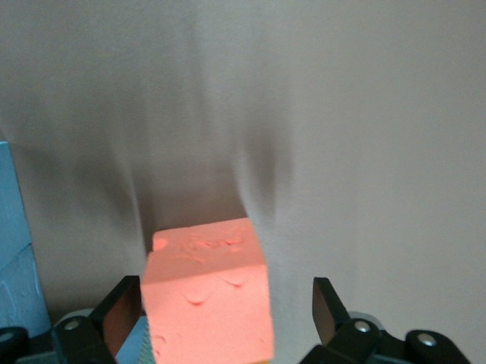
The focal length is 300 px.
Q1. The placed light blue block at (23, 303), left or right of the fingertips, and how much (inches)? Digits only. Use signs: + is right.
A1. -4.7

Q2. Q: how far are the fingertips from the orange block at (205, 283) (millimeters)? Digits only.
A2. 35

